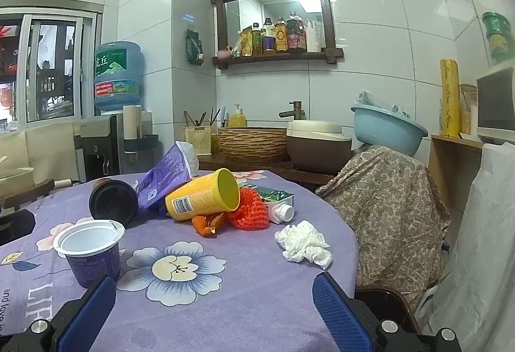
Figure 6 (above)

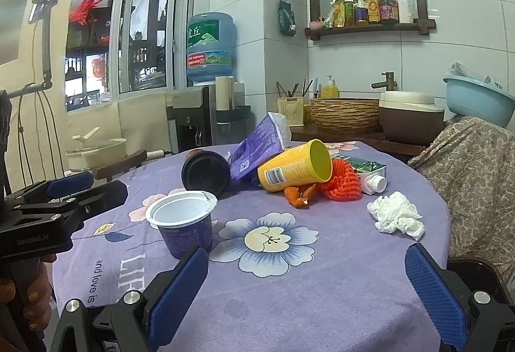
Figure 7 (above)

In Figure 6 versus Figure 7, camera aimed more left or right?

right

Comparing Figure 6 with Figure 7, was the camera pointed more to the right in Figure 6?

yes

